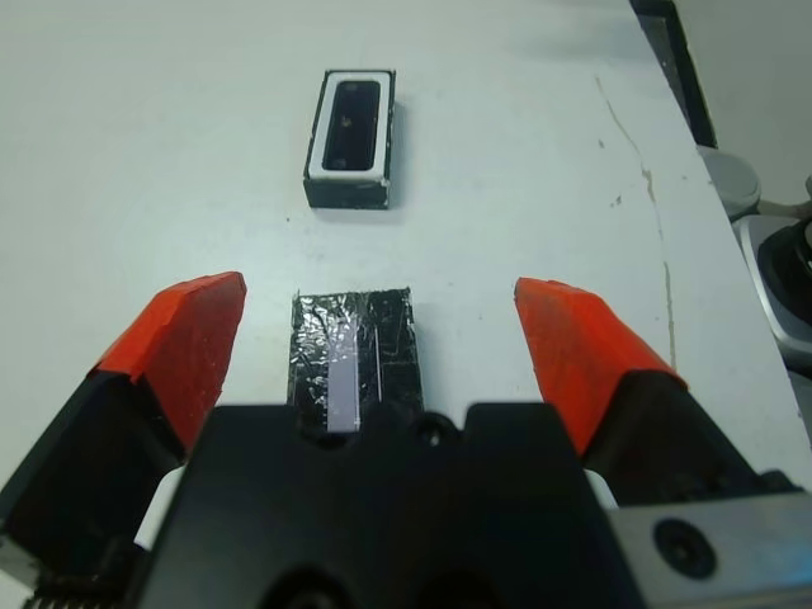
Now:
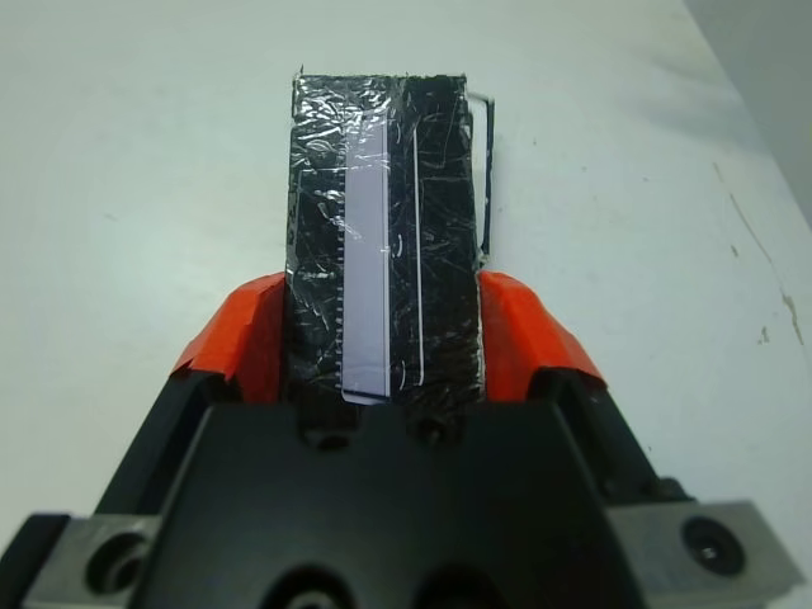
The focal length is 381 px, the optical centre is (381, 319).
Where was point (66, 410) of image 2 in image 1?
hidden
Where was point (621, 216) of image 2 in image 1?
[504, 139]
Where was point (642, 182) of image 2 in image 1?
[526, 108]
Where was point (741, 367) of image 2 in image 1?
[593, 228]
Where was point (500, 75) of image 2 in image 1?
[409, 47]
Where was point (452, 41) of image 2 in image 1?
[368, 28]
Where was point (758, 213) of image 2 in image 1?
[630, 110]
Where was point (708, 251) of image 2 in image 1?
[577, 150]
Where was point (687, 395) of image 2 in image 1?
[545, 253]
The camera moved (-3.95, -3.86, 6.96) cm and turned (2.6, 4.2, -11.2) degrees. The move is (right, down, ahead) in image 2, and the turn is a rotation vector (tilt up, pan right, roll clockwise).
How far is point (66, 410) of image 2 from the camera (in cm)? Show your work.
Match in image 1: hidden, so can't triangulate
Depth by eye ≈ 12.2 cm
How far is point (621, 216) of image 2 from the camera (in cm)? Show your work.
Match in image 1: (504, 139)
Lens distortion: small
Without the rotation = (504, 139) rotated by (-2.6, -4.2, 11.2) degrees = (501, 187)
Parallax in x = 501 − 621 = -120 px
Pixels from centre = 501 − 381 = 120 px
Depth = (focal length × move right − pixels from centre × move ahead) ÷ parallax = (381 × (-3.95) − 120 × 6.96) ÷ (-120) = (-1504.95 − 835.2) ÷ (-120) = -2340.15 ÷ (-120) = 19.5 cm
